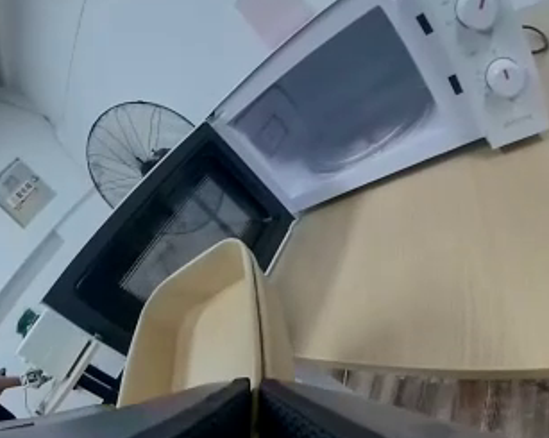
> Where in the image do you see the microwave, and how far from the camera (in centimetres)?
(387, 79), 34.8 cm
